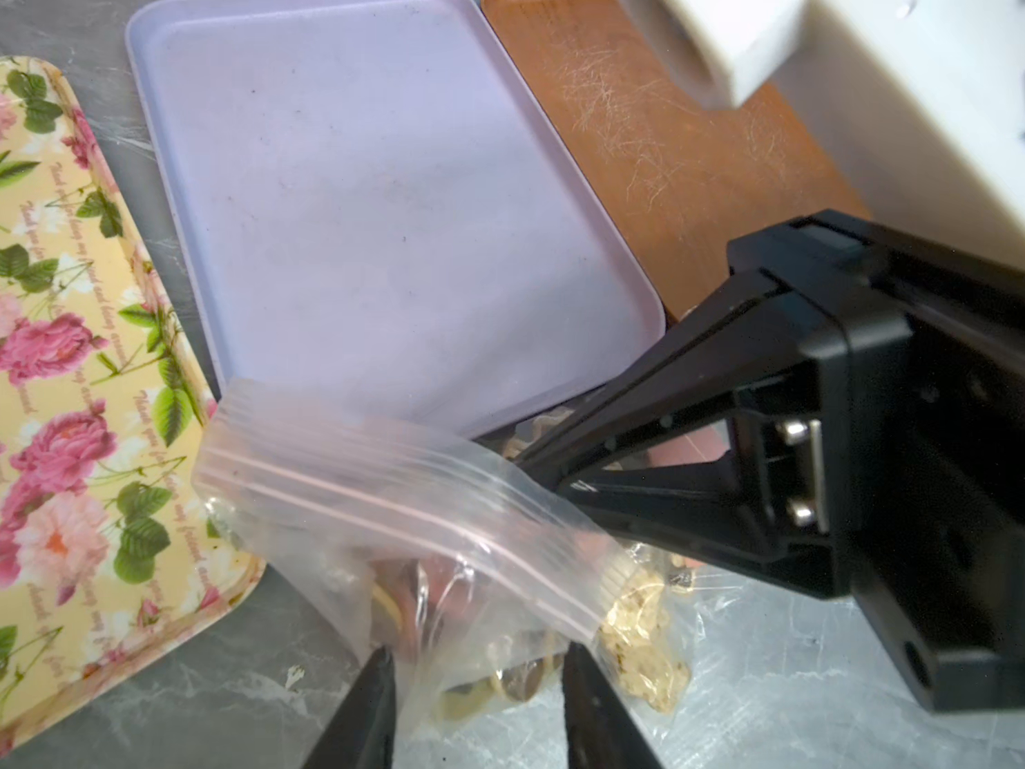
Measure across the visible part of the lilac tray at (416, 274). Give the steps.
Physical span ≈ 22.4 cm
Edges: (185, 254), (565, 150)
Span in the image = √((565 - 185)² + (254 - 150)²) = 394 px
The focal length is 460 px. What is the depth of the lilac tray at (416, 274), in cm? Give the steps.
Depth = focal length · physical span / span in the image = 460 · 22.4 / 394 = 26.2 cm
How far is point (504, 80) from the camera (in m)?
0.315
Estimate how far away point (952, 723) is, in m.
0.210
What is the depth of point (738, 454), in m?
0.115
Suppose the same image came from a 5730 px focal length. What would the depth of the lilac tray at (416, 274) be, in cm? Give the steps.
Depth = focal length · physical span / span in the image = 5730 · 22.4 / 394 = 325.8 cm
